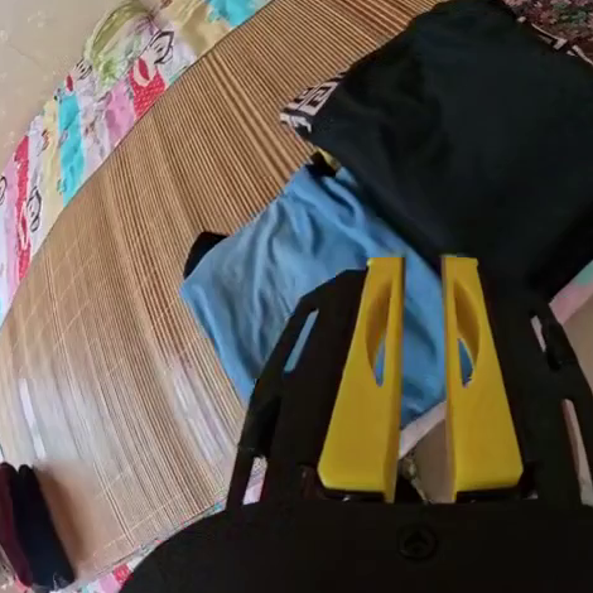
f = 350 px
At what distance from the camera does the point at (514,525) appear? 4.0 cm
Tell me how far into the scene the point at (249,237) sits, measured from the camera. 40.7 cm
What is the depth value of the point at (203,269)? 42.4 cm
